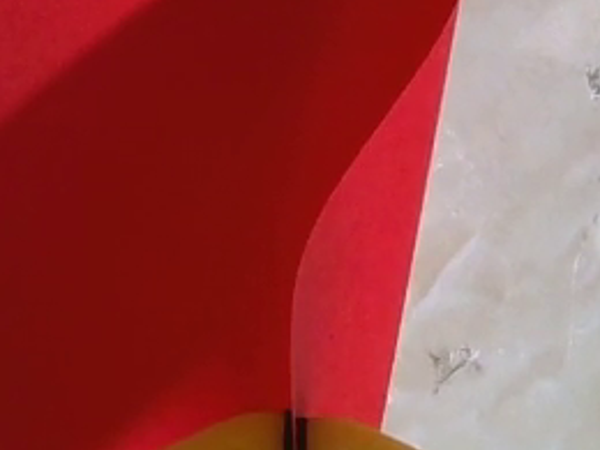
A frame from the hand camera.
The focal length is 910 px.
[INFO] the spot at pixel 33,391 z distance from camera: 114 millimeters
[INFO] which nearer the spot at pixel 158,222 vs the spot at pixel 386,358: the spot at pixel 158,222
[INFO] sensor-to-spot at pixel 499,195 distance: 150 millimeters
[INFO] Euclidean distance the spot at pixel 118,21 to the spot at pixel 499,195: 70 millimeters
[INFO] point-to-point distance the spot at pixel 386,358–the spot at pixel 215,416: 30 millimeters
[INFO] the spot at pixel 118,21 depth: 112 millimeters
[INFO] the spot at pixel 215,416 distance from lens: 128 millimeters
